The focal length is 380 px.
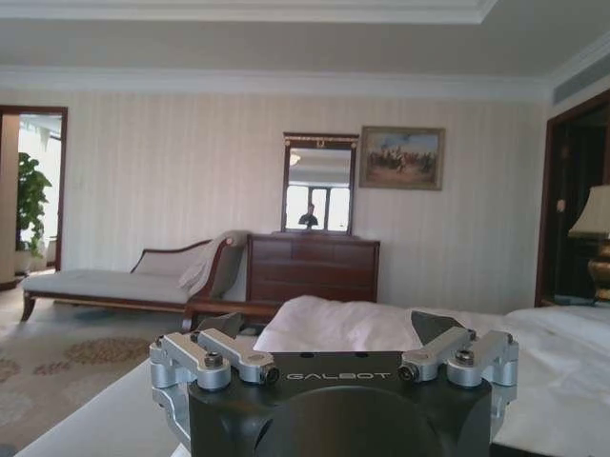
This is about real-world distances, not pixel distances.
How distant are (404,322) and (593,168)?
254.5 centimetres

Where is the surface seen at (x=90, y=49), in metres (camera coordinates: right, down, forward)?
(-1.866, -1.600, 3.236)

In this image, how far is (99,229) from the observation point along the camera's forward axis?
371.8cm

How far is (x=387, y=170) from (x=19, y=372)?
309.2 centimetres

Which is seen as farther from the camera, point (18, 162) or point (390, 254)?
point (18, 162)

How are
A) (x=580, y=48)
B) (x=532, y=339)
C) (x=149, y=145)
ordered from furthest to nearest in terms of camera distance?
(x=149, y=145), (x=580, y=48), (x=532, y=339)

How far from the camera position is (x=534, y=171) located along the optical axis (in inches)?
134.99

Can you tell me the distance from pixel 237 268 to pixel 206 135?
1339mm

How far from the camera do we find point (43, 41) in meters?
3.153

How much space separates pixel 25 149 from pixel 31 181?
1.225 feet

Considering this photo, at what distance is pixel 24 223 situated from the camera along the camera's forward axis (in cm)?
424.6

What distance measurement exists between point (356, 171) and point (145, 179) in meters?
2.059

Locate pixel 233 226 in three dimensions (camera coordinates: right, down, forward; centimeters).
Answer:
(-69.9, -7.0, 363.4)

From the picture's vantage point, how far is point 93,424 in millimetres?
922

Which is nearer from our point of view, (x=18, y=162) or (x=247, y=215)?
(x=247, y=215)

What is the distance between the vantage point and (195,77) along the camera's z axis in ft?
11.912

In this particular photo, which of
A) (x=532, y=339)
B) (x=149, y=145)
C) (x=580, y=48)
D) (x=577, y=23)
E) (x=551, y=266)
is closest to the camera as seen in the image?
(x=532, y=339)

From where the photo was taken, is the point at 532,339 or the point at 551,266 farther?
the point at 551,266

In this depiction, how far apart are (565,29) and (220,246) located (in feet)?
9.591

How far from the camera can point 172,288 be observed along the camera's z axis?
3.041 metres

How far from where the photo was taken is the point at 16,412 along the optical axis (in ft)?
5.666

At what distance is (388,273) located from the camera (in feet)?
11.636

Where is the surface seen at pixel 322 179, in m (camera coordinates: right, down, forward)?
(0.160, -0.507, 3.540)
